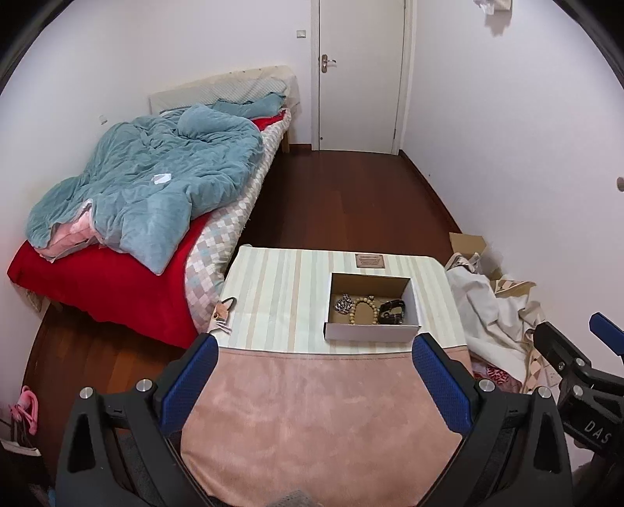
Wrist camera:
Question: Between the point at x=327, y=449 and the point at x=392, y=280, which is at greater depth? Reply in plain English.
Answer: The point at x=392, y=280, it's more distant.

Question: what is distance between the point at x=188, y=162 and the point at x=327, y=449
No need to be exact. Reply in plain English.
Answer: Roughly 1132 millimetres.

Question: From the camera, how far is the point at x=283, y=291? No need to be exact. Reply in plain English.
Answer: Estimated at 549 millimetres.

